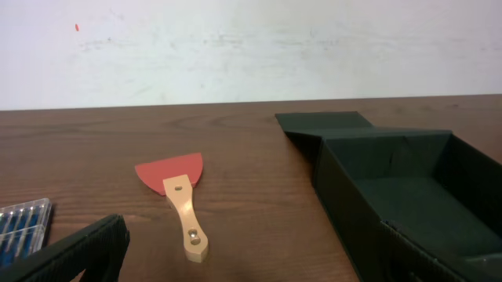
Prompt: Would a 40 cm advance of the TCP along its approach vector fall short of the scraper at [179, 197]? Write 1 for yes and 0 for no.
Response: 0

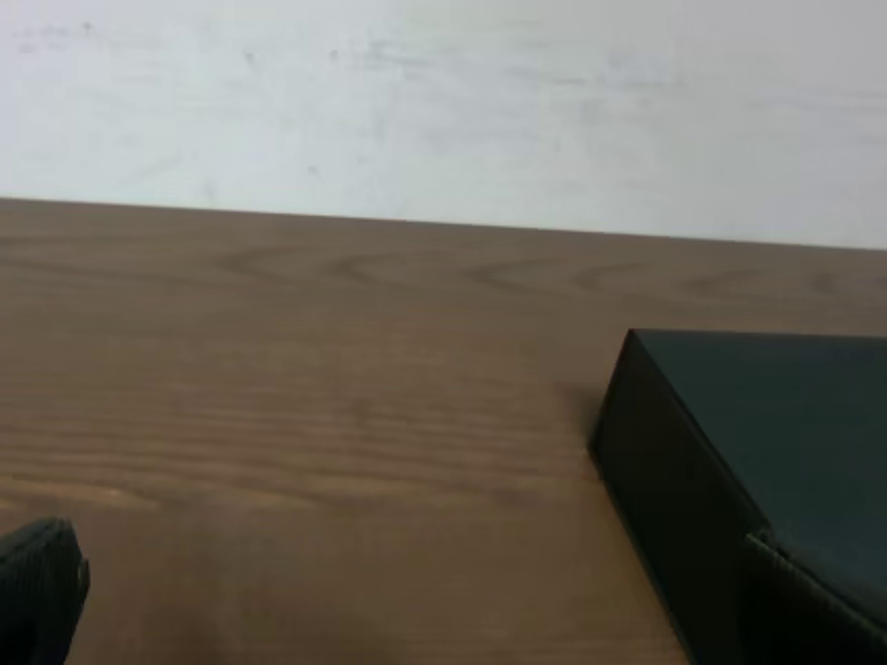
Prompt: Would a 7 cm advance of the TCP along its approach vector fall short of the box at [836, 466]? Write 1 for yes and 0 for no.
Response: 1

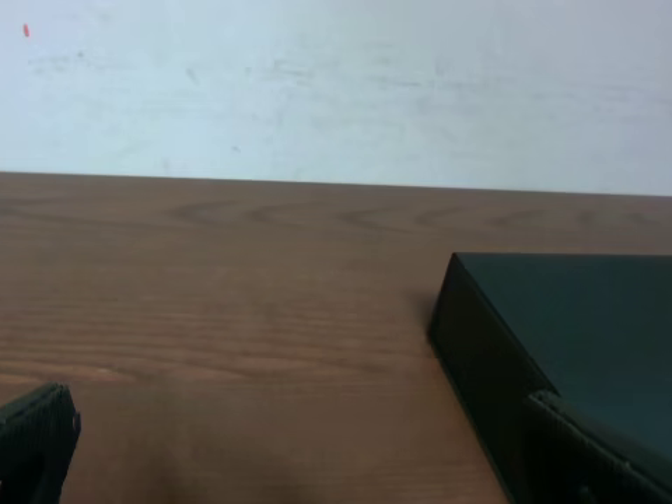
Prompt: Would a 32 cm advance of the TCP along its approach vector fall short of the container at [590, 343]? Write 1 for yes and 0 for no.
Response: 0

